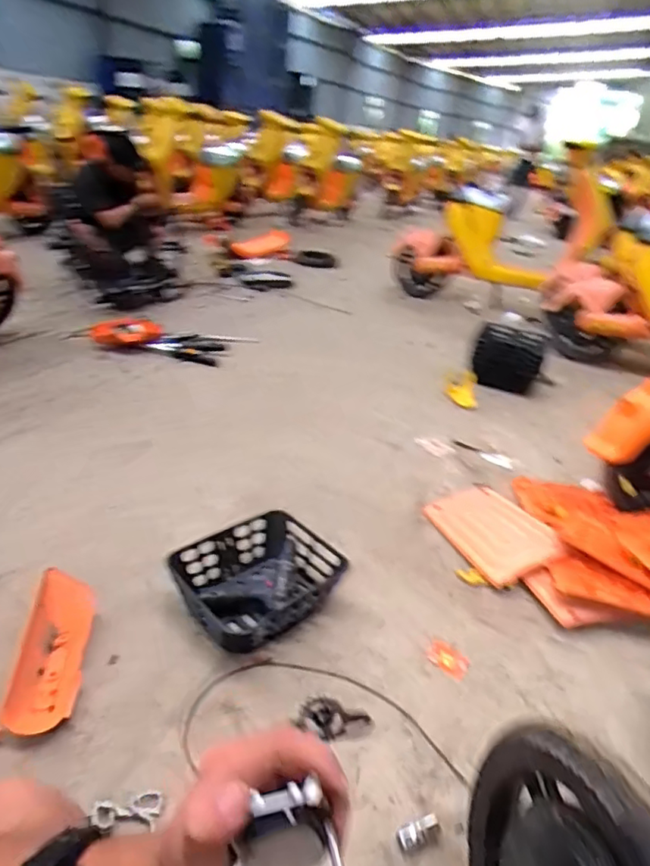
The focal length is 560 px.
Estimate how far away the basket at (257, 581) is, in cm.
119.7
